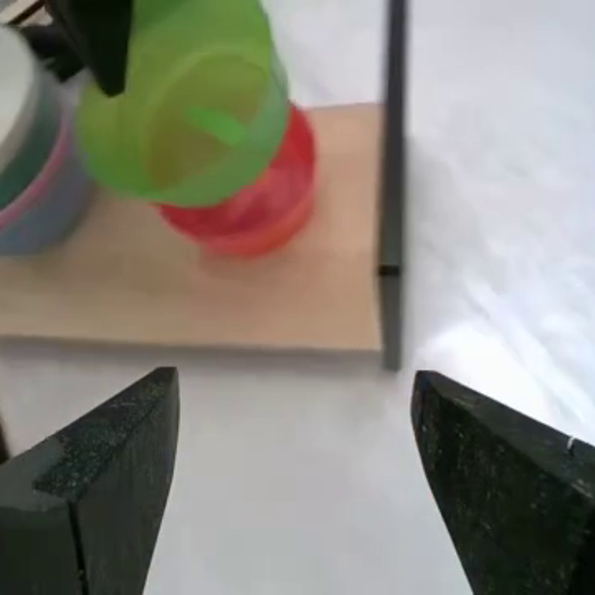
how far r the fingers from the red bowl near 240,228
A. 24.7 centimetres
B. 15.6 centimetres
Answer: A
